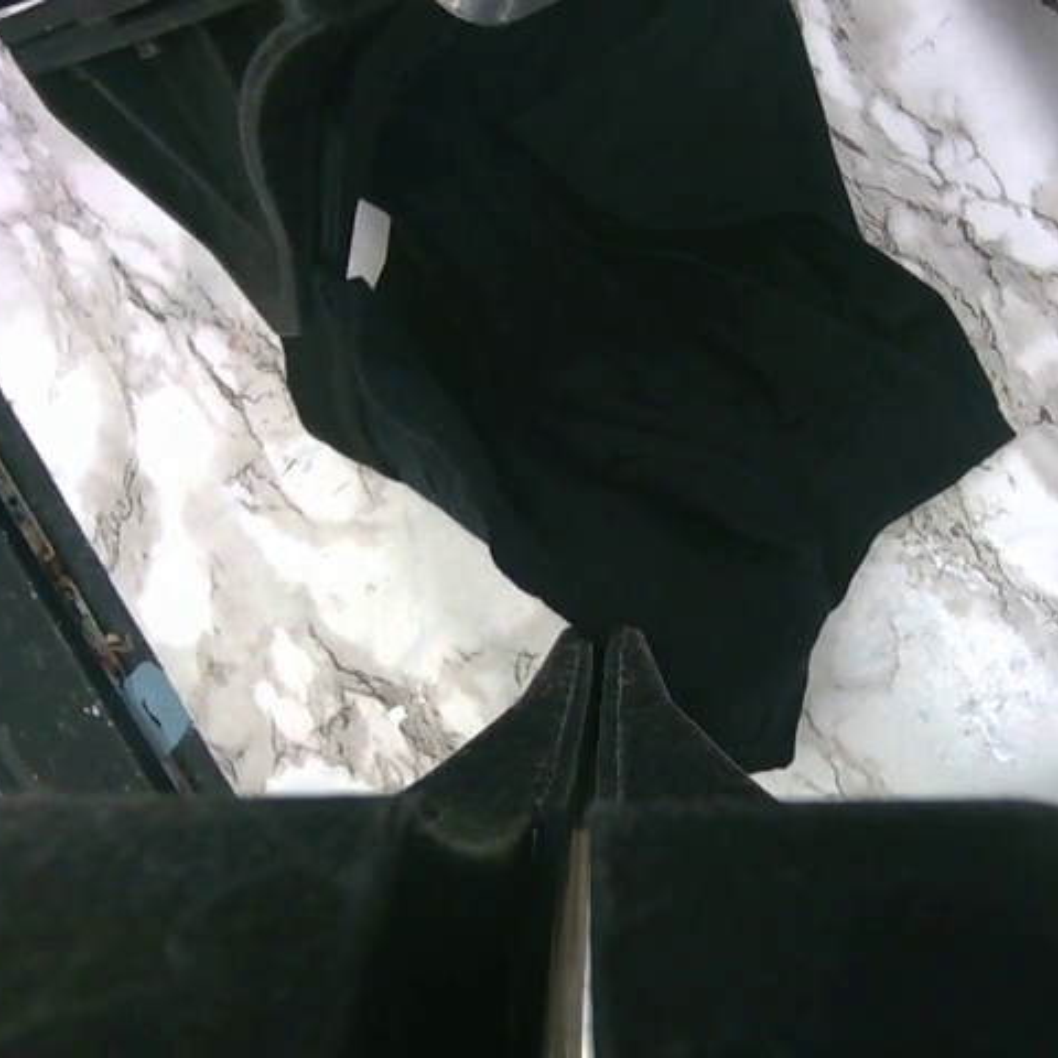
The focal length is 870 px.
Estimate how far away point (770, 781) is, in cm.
29.0
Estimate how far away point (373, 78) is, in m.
0.18
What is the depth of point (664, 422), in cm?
26.0
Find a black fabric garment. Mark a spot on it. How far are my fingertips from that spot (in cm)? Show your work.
Where the fingertips would meet: at (607, 648), depth ≈ 14.9 cm
Black fabric garment: at (633, 347), depth ≈ 26.0 cm
Forward = object depth - fingertip depth = 26.0 - 14.9 = 11.1 cm
Right of the fingertips ≈ 0.3 cm
Down from the fingertips ≈ -7.6 cm
Distance = √(forward² + right² + down²) = √(11.1² + 0.3² + (-7.6)²) = 13.5 cm
